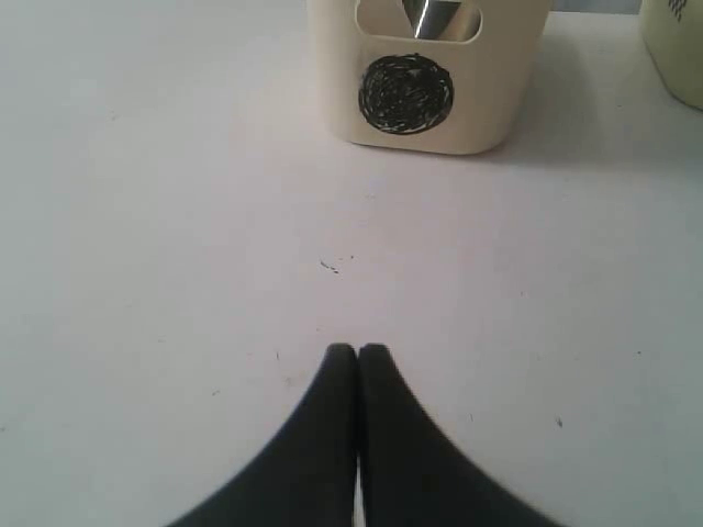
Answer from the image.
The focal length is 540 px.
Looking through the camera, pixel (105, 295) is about 31.3 cm away.
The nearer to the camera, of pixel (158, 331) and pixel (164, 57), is pixel (158, 331).
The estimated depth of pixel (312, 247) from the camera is 34.6 cm.
